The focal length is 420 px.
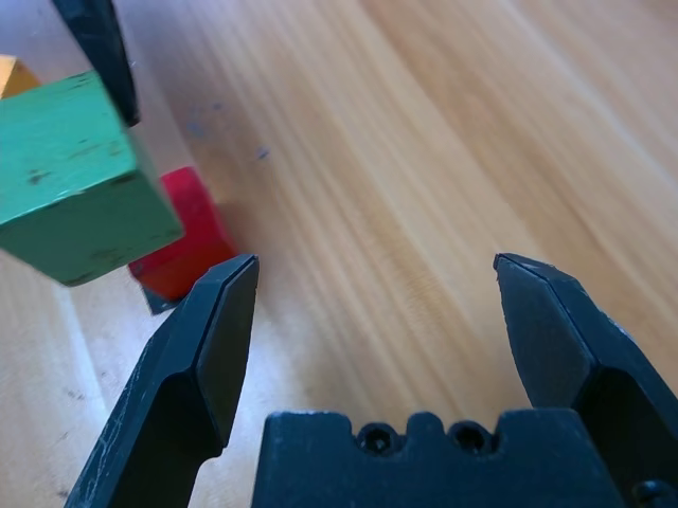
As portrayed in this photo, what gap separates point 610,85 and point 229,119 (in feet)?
0.75

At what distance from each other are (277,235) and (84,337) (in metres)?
0.10

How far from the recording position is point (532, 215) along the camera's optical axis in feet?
0.71

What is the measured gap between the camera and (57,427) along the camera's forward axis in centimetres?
17.7

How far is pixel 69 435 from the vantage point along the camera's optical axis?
17.6cm

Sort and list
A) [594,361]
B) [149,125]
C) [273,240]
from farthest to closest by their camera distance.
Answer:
[149,125], [273,240], [594,361]

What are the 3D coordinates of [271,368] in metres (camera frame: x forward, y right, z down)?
(0.188, -0.028, 0.053)

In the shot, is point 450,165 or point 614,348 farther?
point 450,165

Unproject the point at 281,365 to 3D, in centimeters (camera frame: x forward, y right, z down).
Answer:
(18.9, -2.3, 5.2)

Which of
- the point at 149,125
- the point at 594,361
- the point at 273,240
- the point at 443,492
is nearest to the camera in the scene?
the point at 443,492

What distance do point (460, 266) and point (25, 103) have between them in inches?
7.14

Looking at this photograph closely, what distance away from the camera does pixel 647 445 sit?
0.07m

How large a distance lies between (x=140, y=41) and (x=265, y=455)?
0.27m

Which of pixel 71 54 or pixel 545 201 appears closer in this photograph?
pixel 545 201

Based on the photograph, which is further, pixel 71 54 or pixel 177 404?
pixel 71 54

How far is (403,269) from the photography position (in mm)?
206

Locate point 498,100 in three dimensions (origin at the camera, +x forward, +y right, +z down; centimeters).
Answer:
(24.4, 9.7, -8.9)

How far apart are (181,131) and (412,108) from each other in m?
0.13

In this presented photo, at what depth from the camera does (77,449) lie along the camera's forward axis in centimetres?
17.4

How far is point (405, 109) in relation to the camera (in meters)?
0.24

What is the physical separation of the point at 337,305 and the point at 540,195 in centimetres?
12.5

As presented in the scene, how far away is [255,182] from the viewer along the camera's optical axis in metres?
0.22

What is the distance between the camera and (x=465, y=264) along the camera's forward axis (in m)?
0.21
